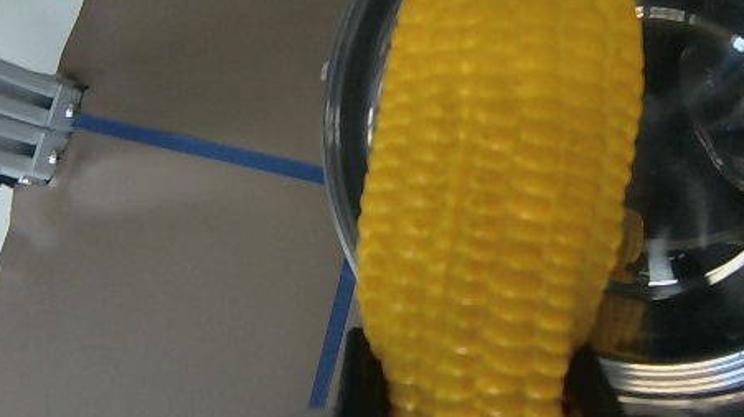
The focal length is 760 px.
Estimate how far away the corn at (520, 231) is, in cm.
13.6
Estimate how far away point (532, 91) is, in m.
0.13
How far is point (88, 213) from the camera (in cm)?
48.4
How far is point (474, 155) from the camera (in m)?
0.13
